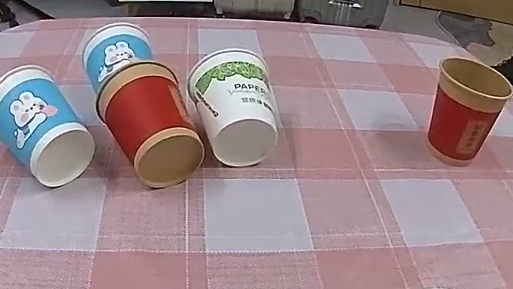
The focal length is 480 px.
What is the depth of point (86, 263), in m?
0.311
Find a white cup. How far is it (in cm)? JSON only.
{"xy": [229, 84], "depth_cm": 38.6}
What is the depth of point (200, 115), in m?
0.396
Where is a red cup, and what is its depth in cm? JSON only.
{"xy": [470, 98], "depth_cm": 37.3}
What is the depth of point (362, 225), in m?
0.357
